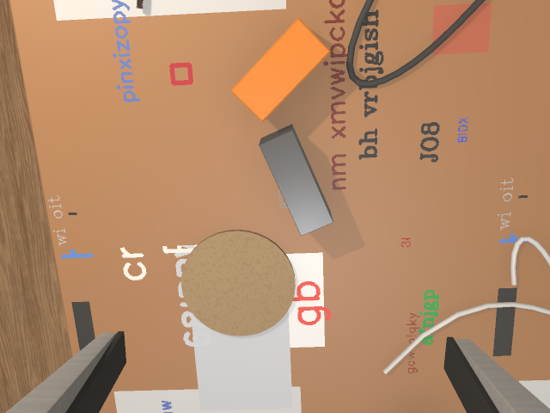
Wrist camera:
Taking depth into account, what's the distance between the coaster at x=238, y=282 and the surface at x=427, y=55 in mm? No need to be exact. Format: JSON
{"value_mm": 249}

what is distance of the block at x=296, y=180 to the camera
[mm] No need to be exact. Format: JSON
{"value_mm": 407}

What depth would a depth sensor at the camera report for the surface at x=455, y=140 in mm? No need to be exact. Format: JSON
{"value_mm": 431}

